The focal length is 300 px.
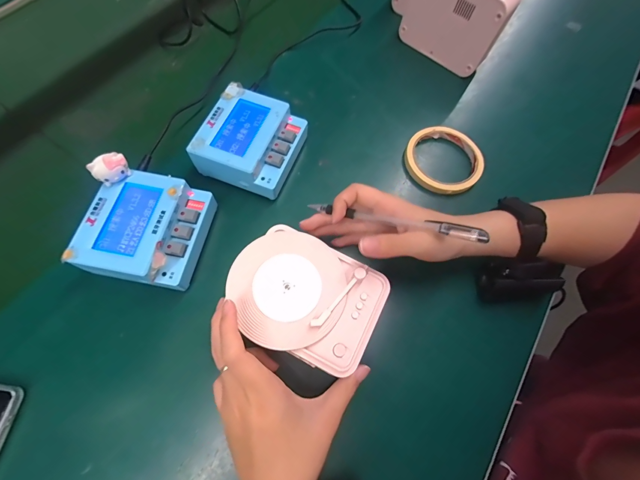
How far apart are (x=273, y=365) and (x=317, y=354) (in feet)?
0.174

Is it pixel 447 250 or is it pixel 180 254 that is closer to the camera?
pixel 447 250

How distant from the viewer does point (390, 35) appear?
45.5cm

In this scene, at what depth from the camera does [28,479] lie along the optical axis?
0.237m

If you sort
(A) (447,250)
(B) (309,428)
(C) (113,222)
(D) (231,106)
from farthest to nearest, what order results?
(D) (231,106) → (C) (113,222) → (A) (447,250) → (B) (309,428)

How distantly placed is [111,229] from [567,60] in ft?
2.244

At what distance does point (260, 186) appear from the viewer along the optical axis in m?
0.317

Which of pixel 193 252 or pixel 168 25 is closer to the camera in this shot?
pixel 193 252

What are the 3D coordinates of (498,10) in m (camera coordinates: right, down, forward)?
(0.208, -0.267, 0.345)

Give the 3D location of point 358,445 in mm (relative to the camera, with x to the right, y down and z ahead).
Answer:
(34, 180, 262)

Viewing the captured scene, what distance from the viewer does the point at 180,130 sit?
0.381m

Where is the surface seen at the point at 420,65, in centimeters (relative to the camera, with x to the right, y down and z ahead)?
(14.7, -25.6, 43.7)

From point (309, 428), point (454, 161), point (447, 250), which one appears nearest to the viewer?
point (309, 428)

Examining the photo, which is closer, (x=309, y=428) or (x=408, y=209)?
(x=309, y=428)

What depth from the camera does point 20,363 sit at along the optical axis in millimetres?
268

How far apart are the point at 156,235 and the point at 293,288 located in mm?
134

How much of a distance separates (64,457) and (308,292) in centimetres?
24.2

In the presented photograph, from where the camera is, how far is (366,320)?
0.839 ft

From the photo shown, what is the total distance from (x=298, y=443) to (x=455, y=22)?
1.627ft

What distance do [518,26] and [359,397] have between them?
60.9 centimetres

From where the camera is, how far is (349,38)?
44.3 centimetres

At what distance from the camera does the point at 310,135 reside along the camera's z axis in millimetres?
374

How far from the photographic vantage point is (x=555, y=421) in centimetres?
23.6
